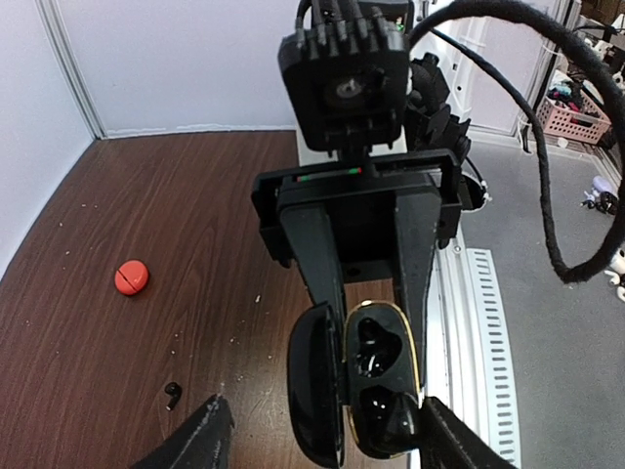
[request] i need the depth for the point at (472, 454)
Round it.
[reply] About 0.06 metres from the camera.
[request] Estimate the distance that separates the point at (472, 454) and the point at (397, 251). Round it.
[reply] approx 0.08 metres
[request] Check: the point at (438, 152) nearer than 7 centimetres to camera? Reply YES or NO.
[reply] NO
